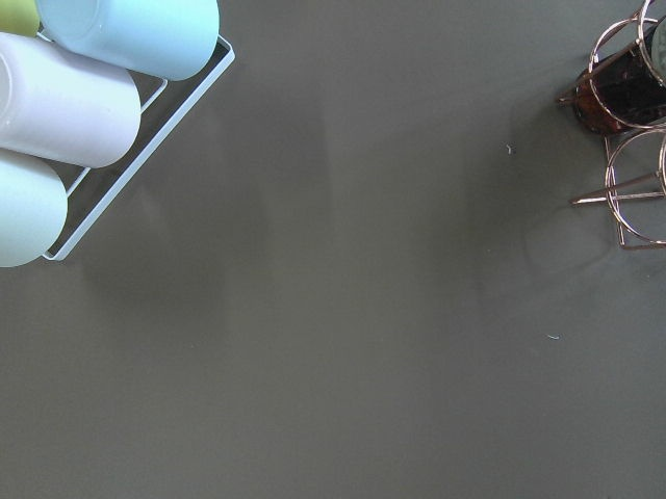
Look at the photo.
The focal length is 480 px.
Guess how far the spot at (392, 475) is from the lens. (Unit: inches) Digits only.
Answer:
15.7
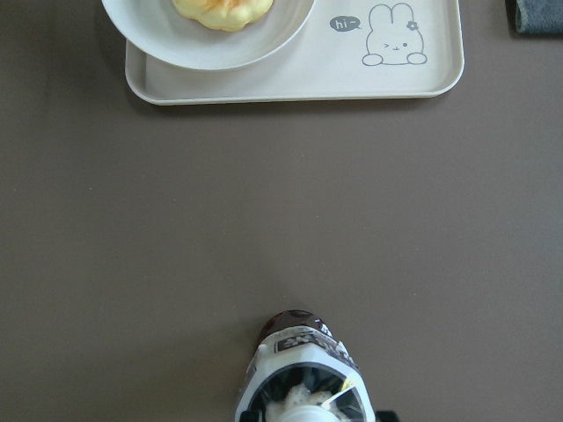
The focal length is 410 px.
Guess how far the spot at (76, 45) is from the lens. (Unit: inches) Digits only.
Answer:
15.3
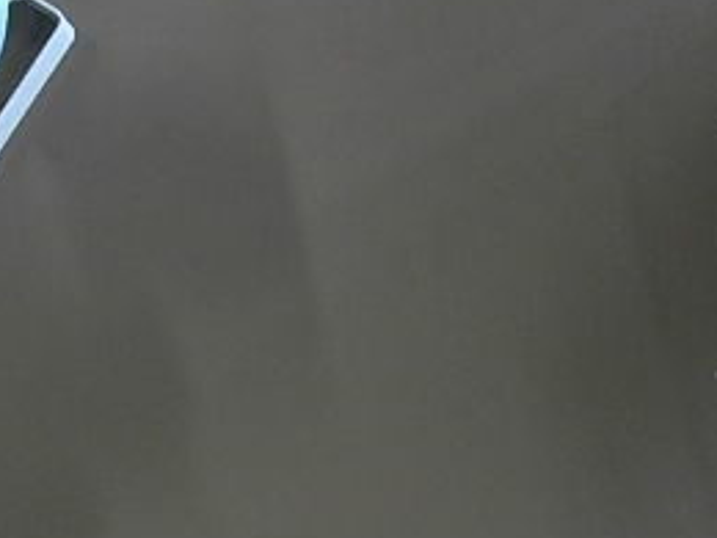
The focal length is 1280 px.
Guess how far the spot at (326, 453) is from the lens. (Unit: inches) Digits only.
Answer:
18.1
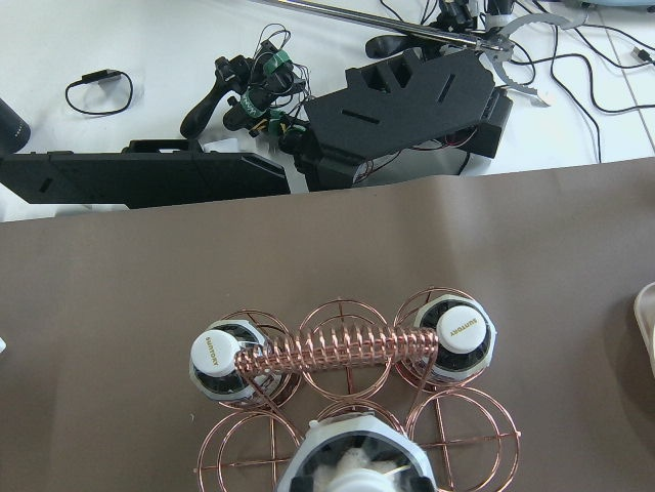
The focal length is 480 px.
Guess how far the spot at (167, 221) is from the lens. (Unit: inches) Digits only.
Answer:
23.8
